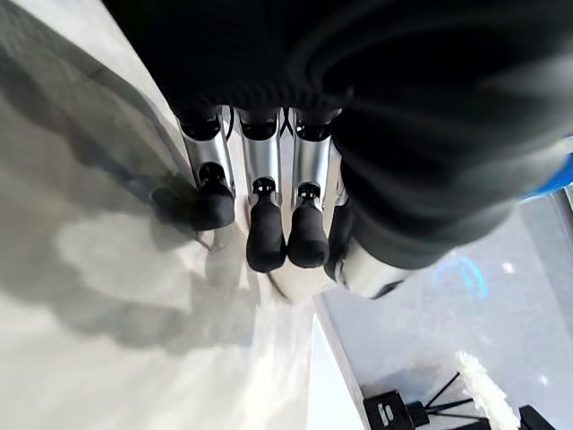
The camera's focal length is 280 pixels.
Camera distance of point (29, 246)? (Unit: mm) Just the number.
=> 62
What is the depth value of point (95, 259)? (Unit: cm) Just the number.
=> 7.5
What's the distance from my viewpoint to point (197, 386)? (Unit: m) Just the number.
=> 0.094
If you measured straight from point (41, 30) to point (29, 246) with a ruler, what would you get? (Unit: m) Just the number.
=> 0.079
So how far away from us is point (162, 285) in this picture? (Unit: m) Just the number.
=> 0.096
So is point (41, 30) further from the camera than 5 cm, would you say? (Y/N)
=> Y
